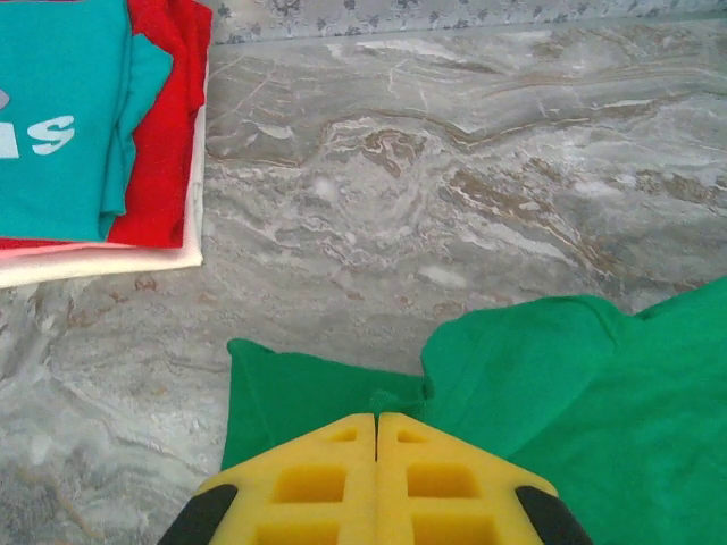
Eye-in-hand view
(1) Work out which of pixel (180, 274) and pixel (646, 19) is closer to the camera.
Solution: pixel (180, 274)
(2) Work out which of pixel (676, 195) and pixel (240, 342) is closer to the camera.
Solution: pixel (240, 342)
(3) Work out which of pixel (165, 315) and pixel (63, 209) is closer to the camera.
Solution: pixel (63, 209)
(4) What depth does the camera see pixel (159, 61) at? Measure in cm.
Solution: ~31.7 cm
